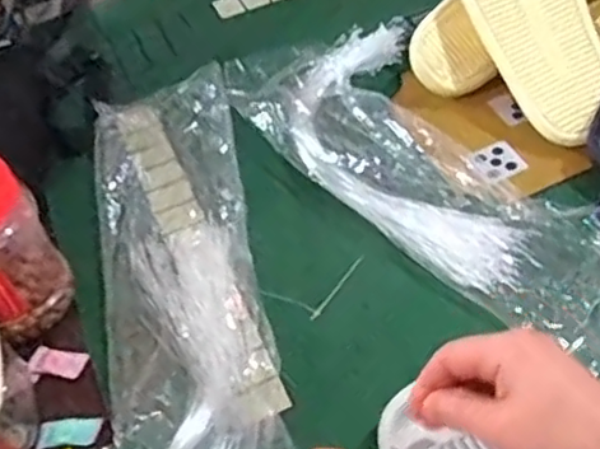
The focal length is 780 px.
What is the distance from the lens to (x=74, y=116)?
847mm

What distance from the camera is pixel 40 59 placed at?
0.92m

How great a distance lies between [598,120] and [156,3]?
538 mm

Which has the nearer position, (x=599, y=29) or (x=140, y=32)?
(x=599, y=29)

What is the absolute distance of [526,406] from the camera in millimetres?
371

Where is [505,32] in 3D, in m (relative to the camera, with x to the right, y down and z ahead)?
(0.187, -0.175, 0.703)

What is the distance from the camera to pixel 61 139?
819 mm

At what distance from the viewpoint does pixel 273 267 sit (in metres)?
0.65

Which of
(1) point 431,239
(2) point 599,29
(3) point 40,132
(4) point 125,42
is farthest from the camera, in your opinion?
(4) point 125,42

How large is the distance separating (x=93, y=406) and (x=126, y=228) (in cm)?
16.1

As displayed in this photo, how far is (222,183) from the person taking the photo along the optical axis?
2.384 feet

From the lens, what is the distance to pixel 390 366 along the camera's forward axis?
56.1 cm

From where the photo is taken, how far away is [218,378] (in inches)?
22.65

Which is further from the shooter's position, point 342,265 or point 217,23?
point 217,23

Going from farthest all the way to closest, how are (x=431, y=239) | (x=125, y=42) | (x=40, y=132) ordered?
(x=125, y=42) → (x=40, y=132) → (x=431, y=239)

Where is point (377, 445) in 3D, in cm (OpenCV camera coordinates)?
(5.1, 14.6, 50.9)

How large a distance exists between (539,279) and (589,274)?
3.8cm

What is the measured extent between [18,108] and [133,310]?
0.27m

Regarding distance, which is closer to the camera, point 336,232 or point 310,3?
point 336,232

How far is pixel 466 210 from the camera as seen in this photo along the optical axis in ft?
2.09

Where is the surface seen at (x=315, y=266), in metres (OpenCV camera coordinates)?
(0.014, 0.035, 0.645)

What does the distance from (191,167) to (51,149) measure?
0.491 ft

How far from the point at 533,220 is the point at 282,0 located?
0.48 metres
